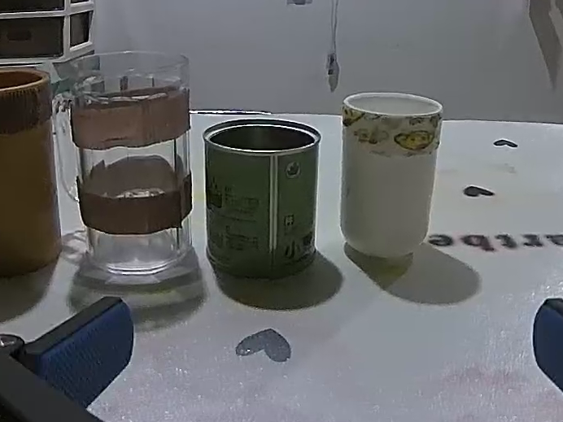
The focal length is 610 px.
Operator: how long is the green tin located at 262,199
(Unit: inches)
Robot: 4.1 inches
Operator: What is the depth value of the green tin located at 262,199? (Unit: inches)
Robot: 13.8 inches
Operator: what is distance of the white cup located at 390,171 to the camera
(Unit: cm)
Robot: 36.7 centimeters
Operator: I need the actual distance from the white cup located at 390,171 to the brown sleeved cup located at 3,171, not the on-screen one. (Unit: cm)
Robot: 23.3 centimeters
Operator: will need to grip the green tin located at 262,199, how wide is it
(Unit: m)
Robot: 0.067 meters
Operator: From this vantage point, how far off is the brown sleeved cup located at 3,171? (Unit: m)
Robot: 0.322 meters
